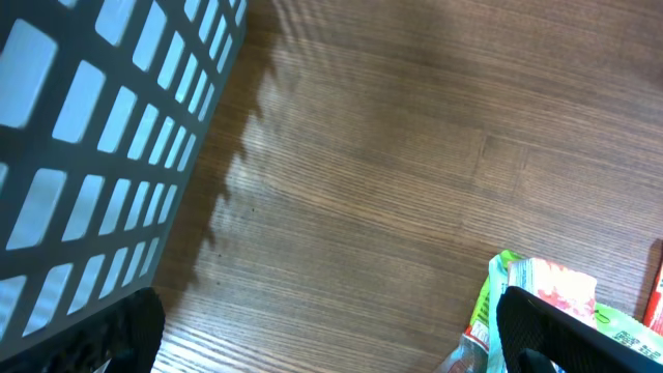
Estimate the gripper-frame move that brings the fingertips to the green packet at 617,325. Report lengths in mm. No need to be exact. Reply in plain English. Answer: Looks like 216 millimeters to the right, 132 millimeters down and 110 millimeters forward.
